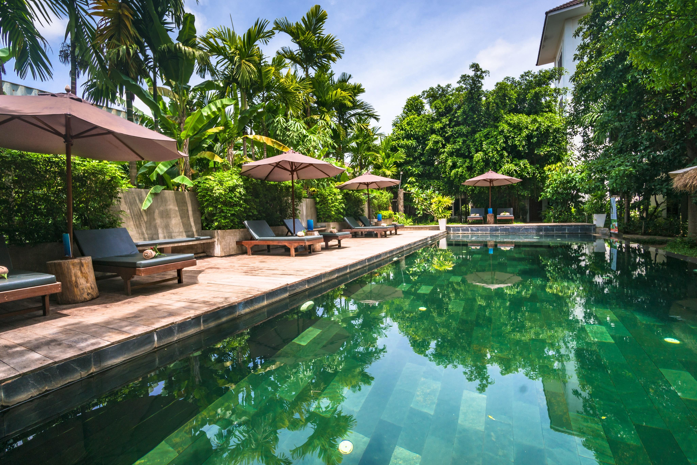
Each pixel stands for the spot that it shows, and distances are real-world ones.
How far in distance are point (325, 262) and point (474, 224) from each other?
13.6 metres

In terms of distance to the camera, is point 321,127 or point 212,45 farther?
point 321,127

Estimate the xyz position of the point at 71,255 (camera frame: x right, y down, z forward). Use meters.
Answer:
(-3.75, 0.30, 4.78)

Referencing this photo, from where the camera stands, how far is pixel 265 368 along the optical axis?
3.32 meters

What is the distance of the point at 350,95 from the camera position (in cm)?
1602

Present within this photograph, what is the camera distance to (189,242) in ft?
23.9

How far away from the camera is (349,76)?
16.9 m

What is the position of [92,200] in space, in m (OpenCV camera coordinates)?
(-4.51, -0.58, 6.19)

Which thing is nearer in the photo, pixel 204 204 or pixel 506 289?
pixel 506 289

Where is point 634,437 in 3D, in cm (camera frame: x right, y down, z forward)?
(184, 131, 233)

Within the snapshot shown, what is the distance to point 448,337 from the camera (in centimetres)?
414

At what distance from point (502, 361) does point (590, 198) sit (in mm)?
17369

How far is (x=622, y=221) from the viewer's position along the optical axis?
1558cm

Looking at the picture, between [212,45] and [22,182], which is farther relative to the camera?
[212,45]

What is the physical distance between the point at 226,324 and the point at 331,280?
271 centimetres

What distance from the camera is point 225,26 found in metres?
11.3

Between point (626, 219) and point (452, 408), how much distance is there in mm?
16623

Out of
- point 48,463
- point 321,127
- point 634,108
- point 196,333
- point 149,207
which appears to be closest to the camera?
point 48,463

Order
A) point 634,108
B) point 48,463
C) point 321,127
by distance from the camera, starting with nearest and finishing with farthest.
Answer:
point 48,463 < point 634,108 < point 321,127

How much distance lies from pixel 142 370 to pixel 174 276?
345 cm

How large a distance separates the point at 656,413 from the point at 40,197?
7728mm

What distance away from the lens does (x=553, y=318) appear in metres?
4.67

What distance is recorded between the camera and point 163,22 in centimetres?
1030
